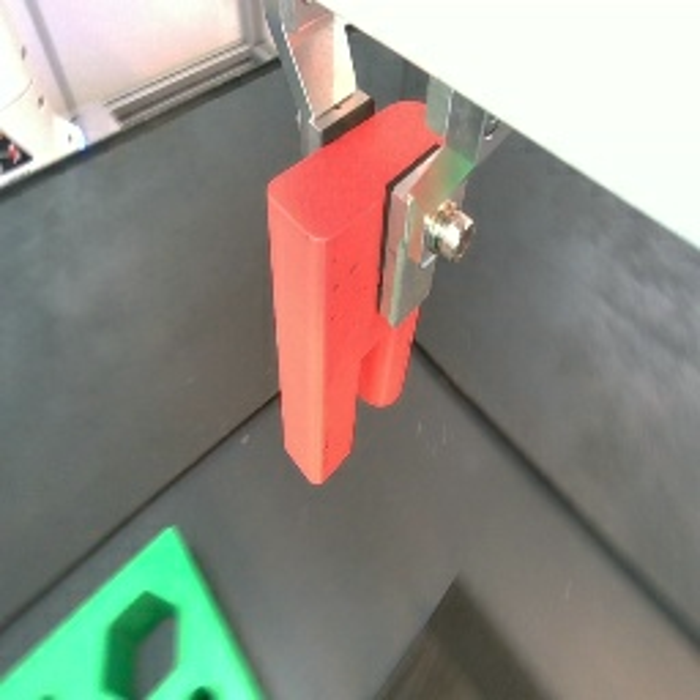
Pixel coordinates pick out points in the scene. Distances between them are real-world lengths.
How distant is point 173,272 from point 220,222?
0.175ft

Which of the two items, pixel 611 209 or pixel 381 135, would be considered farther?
pixel 611 209

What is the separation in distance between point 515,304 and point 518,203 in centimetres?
7.1

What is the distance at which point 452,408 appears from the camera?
0.418m

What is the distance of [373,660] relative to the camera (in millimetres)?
314

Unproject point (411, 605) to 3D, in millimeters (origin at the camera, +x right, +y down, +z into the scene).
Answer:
(54, 148, 332)

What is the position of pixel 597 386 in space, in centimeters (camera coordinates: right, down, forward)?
(21.3, 2.1, 35.5)

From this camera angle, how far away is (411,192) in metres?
0.113

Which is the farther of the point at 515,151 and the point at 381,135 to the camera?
the point at 515,151

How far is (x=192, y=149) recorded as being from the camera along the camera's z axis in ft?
1.230

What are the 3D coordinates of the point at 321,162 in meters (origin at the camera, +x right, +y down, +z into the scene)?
(-0.006, -0.042, 0.124)

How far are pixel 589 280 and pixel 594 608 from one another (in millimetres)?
199

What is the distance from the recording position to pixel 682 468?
322 millimetres

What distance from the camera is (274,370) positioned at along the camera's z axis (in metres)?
0.419

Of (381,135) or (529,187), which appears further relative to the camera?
(529,187)

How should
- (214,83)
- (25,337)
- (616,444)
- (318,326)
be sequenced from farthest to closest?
(214,83), (616,444), (25,337), (318,326)

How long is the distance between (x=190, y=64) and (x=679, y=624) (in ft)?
3.212

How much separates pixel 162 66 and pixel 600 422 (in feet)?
2.918

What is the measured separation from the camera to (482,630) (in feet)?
0.963

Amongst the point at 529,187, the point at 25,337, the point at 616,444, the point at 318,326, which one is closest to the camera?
the point at 318,326

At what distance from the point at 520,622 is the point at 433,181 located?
30.5cm

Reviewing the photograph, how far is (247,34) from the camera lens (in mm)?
877

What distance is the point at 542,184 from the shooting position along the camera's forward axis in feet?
1.265
